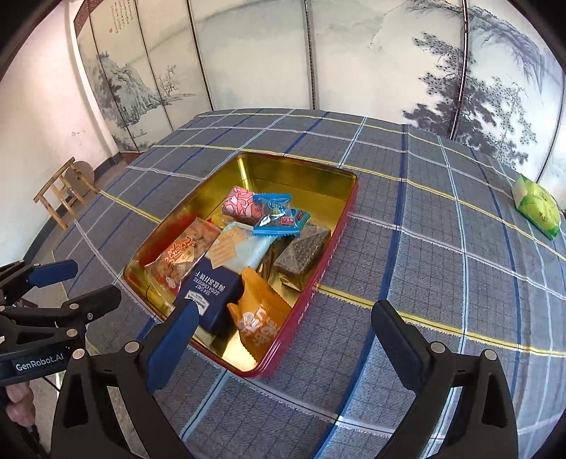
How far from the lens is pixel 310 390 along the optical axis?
0.146 metres

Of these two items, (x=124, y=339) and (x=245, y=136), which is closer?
(x=124, y=339)

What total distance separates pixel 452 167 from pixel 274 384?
46.6 cm

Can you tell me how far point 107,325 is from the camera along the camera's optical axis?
19.0 centimetres

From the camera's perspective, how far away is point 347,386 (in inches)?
5.65

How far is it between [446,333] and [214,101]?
42.83 inches

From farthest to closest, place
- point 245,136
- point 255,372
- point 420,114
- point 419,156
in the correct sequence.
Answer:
point 420,114 > point 245,136 > point 419,156 > point 255,372

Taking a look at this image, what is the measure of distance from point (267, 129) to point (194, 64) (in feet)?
2.230

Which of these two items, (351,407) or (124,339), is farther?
(124,339)

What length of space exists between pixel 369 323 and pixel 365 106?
0.690 m

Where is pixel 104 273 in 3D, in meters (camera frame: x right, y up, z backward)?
(-0.272, -0.051, -0.244)

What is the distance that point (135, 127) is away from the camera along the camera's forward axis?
1196 mm

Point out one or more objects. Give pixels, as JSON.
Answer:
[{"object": "green packet", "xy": [538, 207]}]

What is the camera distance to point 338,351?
165 millimetres

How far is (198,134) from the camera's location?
517 mm

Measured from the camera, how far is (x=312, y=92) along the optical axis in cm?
63.5

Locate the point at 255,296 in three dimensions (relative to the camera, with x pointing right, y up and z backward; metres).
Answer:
(-0.021, -0.043, -0.158)

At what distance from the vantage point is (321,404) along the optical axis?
5.38 inches
